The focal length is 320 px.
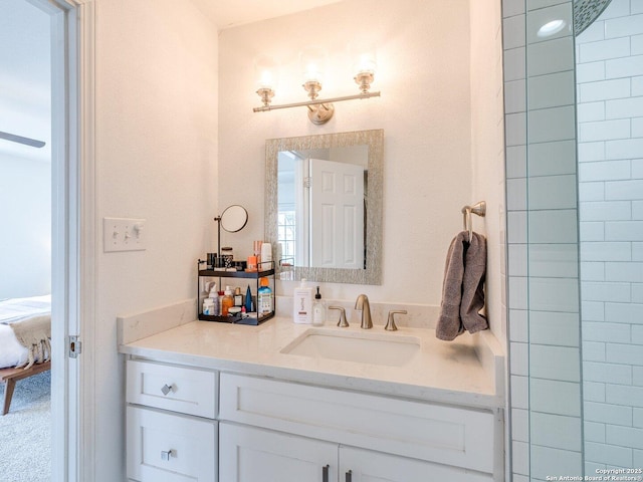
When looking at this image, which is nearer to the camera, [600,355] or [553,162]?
[553,162]

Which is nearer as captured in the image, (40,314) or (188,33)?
(188,33)

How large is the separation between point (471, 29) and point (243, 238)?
1.33 metres

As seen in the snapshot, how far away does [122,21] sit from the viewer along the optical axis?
115 cm

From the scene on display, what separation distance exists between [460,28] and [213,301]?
62.3 inches

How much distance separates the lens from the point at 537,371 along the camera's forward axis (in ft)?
2.31

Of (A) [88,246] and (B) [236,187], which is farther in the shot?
(B) [236,187]

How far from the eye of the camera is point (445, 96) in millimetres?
1330

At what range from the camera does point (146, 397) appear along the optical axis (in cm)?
110

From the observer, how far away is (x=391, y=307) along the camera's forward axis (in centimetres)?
138

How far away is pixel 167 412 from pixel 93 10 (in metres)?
1.33

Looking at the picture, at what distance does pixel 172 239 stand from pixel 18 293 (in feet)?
15.0

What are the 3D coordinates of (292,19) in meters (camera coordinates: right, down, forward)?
(-0.14, -1.06, 1.55)

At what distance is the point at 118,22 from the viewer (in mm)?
1139

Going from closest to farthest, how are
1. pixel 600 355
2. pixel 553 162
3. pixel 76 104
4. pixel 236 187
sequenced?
pixel 553 162 < pixel 600 355 < pixel 76 104 < pixel 236 187

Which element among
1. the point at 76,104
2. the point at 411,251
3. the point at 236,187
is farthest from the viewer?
the point at 236,187

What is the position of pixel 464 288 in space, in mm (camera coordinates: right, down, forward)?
(449, 150, 1015)

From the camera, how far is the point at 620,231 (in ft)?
2.58

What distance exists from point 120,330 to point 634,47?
67.1 inches

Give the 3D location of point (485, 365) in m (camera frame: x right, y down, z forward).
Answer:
(0.46, 0.35, 0.91)

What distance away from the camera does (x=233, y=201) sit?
1.65 m

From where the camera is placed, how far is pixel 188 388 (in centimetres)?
105

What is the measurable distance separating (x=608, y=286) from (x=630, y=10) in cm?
69
